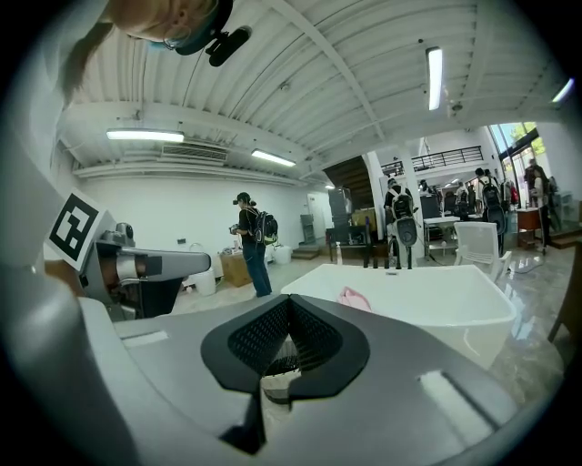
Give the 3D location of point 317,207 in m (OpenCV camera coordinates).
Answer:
(1.177, -0.869, 6.085)

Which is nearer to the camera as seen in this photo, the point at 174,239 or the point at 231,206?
the point at 174,239

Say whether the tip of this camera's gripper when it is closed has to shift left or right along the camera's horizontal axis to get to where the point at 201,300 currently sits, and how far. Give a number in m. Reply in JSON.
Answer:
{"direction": "left", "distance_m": 1.539}

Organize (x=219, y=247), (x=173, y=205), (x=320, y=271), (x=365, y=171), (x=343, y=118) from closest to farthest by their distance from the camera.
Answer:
(x=320, y=271)
(x=343, y=118)
(x=173, y=205)
(x=219, y=247)
(x=365, y=171)

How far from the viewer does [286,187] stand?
4.845 m

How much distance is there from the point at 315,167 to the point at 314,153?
2.797 feet

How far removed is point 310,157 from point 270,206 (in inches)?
76.58

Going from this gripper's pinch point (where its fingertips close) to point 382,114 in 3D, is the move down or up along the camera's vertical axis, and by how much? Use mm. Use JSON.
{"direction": "up", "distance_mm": 2152}

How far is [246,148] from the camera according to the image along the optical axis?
8.819 feet

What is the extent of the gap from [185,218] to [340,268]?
3.091m

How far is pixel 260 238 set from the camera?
65.28 inches

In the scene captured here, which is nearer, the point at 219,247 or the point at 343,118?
the point at 343,118

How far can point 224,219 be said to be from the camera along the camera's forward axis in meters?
3.155

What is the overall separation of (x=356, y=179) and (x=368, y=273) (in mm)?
3884

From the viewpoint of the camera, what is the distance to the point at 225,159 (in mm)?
2527

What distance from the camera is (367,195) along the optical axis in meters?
4.291

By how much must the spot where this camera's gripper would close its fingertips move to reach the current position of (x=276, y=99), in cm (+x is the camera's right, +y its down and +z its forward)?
(-20.6, -188.4, 143.5)

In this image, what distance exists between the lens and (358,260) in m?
3.045

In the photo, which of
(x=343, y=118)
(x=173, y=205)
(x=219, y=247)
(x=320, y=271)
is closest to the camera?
(x=320, y=271)

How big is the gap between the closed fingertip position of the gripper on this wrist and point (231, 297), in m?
2.486

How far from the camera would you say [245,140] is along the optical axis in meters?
2.407

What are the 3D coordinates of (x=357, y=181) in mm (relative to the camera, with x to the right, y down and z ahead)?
(2172, -1500, 4136)

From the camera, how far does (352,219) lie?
333.0 cm

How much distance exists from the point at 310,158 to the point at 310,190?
9.633 feet

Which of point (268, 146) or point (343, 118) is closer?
point (343, 118)

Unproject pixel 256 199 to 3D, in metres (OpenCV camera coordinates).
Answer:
(-1.017, -0.801, 3.893)

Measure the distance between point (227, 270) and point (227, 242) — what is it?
0.745m
